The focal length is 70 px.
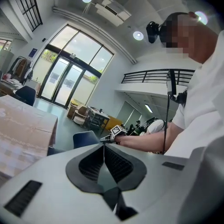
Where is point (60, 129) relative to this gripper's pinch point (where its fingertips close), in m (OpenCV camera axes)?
(-1.413, 0.436, 1.378)

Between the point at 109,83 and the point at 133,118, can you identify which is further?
the point at 133,118

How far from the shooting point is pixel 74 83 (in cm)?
305.9

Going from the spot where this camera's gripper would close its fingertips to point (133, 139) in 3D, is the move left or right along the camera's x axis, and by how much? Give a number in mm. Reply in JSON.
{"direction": "right", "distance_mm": 137}

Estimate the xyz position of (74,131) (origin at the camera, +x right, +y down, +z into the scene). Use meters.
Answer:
(-1.166, 0.607, 1.837)

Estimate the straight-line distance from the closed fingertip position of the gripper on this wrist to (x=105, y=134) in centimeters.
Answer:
315.0

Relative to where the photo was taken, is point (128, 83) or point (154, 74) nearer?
point (154, 74)

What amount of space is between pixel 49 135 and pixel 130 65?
18.195ft

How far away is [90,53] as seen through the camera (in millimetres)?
2937

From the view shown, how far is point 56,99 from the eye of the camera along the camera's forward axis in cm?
278.0

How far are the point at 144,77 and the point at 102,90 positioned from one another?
93.68 inches

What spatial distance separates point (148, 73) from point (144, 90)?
119.2 centimetres

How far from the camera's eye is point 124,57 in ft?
12.667

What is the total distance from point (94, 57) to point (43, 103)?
12.067ft

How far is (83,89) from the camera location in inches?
134.84

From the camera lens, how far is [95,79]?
3608mm

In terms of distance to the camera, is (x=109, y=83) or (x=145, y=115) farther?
(x=145, y=115)

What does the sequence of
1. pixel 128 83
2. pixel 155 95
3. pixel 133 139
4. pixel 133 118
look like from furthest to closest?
pixel 133 118 > pixel 128 83 > pixel 155 95 > pixel 133 139

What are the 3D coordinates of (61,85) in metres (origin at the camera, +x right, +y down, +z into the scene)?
(-2.604, -1.374, 2.706)

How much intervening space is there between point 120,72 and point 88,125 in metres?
3.823

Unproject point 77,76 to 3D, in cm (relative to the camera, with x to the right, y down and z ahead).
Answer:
(-184.7, -198.6, 302.8)

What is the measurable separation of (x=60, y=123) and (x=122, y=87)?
345.6 cm

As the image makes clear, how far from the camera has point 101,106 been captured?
13.188 feet

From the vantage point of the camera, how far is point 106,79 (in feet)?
12.199

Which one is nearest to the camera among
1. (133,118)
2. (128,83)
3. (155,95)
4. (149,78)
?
(155,95)

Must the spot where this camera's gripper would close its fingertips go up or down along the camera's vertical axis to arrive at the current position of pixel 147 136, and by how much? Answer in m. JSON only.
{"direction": "down", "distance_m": 0.087}

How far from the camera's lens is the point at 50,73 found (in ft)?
7.330
